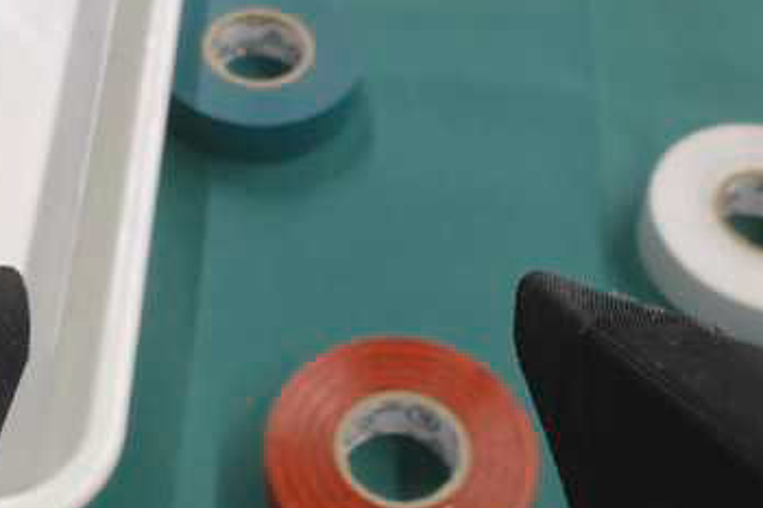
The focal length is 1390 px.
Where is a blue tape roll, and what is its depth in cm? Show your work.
Pixel: (269, 92)
Edge pixels: (198, 57), (352, 95)
Apparent span = sqrt((352 - 198)^2 + (95 - 57)^2) = 159 px
Physical span ≈ 5.3 cm
Depth = focal length * physical span / apparent span = 1390 * 5.3 / 159 = 46.3 cm
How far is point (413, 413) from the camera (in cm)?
38.4
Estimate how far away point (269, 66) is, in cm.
48.0
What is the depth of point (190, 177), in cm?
45.5
